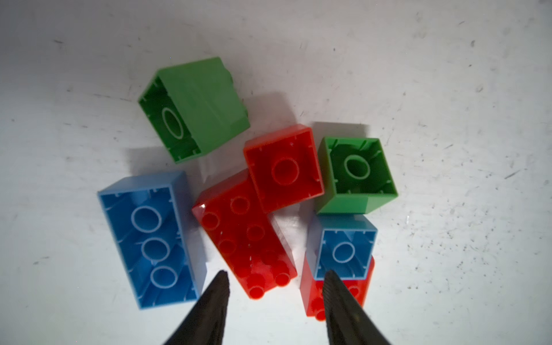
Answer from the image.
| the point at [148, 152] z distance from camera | 10.4 cm |
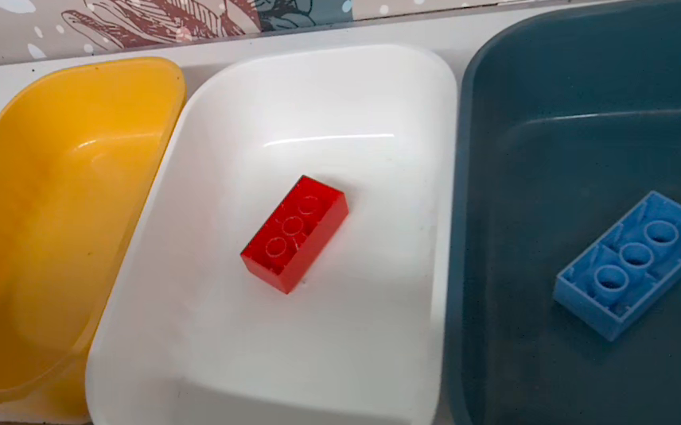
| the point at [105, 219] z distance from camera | 38.0 cm |
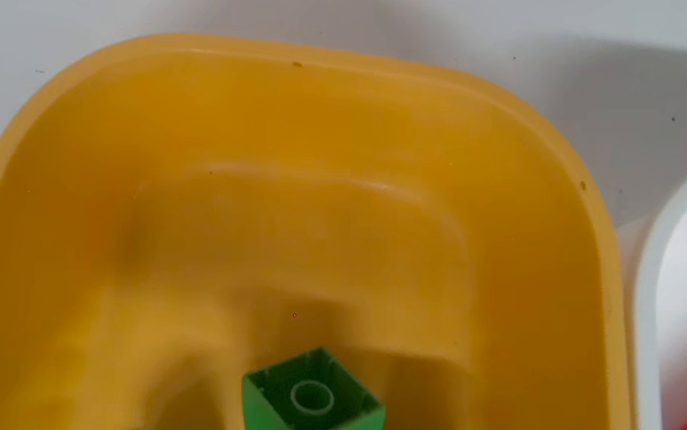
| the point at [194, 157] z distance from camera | 17.8 cm |
